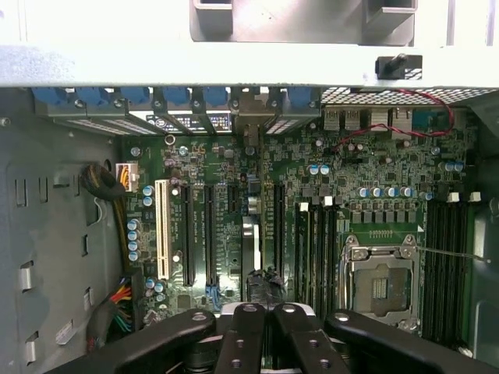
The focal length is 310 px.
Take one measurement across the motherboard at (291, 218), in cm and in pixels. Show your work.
Real size ≈ 27.5 cm
Opposite edges: (127, 215), (427, 221)
Apparent size = √((427 − 127)² + (221 − 215)²) = 300 px
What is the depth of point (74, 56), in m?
0.12
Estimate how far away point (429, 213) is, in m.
0.28
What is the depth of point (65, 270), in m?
0.19
